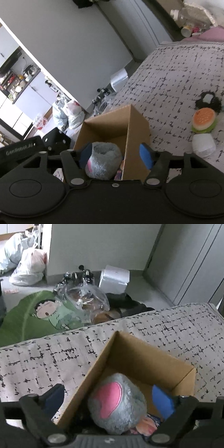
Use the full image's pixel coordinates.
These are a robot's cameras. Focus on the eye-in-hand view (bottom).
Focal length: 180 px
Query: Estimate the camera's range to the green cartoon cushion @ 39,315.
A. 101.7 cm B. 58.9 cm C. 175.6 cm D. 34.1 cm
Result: A
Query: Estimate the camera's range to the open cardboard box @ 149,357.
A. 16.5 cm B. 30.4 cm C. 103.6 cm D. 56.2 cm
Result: B
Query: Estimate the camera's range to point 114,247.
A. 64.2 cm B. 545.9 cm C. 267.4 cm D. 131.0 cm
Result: D
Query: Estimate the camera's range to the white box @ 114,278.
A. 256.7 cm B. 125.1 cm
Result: B
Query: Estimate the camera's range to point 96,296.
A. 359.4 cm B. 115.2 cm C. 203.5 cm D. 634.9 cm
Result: B
